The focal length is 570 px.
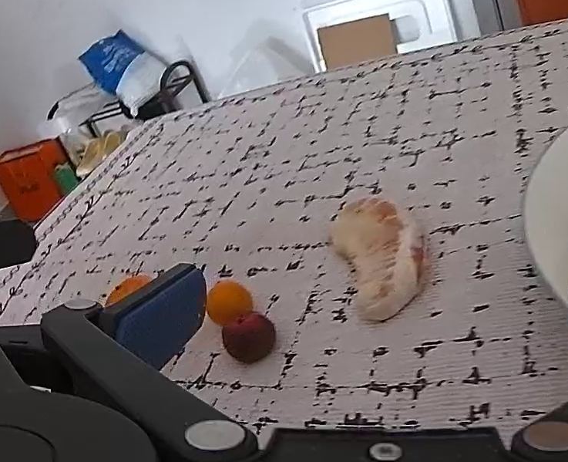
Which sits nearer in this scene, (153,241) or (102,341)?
(102,341)

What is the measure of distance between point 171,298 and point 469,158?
0.260 meters

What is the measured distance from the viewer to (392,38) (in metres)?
1.668

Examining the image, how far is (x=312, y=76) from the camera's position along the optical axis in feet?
1.865

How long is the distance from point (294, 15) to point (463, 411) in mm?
1767

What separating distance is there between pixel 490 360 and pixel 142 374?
17.5 centimetres

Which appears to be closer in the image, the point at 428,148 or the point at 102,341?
the point at 102,341

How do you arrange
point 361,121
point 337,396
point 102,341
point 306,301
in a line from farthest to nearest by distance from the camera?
1. point 361,121
2. point 306,301
3. point 337,396
4. point 102,341

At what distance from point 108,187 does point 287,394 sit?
355mm

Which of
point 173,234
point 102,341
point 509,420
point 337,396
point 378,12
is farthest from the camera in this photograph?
point 378,12

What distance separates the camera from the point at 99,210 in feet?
1.660

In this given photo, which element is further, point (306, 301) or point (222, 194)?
point (222, 194)

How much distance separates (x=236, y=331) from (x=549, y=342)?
143 millimetres

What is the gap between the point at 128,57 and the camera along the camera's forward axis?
1.960 metres

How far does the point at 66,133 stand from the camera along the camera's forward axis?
2131mm

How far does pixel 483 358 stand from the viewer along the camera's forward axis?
218 mm

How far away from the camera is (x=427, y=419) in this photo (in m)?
0.208

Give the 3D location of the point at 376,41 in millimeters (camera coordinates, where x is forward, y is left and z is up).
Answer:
(1686, -278, 581)

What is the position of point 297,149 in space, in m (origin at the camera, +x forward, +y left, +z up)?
(0.442, -0.010, 0.063)

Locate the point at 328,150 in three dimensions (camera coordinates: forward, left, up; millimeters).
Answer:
(415, -32, 59)

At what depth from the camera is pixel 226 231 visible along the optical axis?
37.2cm

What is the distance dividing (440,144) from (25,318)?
318 mm

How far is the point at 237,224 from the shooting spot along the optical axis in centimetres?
37.5
